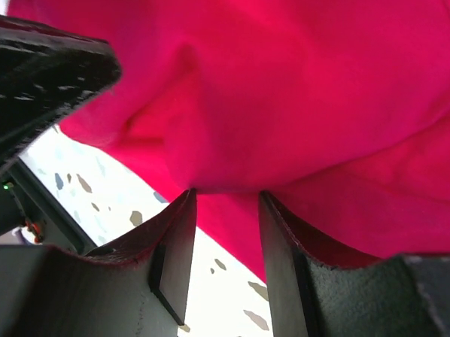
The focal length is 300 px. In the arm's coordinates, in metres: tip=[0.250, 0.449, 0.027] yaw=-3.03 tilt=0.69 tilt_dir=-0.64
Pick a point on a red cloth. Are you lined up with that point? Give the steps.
Red cloth: pixel (299, 74)
Where the gripper would land if lowered straight down: (226, 196)
Gap right in the picture ≈ 0.032 m
Gap up in the picture ≈ 0.062 m
Picture right, in the arm's axes = (cos(yaw), sin(yaw)) = (cos(-3.03), sin(-3.03)) = (-0.994, -0.111)
Picture up, in the arm's axes = (-sin(yaw), cos(yaw)) = (0.111, -0.994)
Move = gap right * picture right + gap up * picture up = 0.032 * (-0.994, -0.111) + 0.062 * (0.111, -0.994) = (-0.025, -0.065) m
Goal = tip + move = (0.250, 0.449) + (-0.025, -0.065) = (0.225, 0.384) m
Length of the move = sqrt((-0.025)^2 + (-0.065)^2) = 0.070 m
Lined up (within 0.02 m)? 0.070 >= 0.02, so no
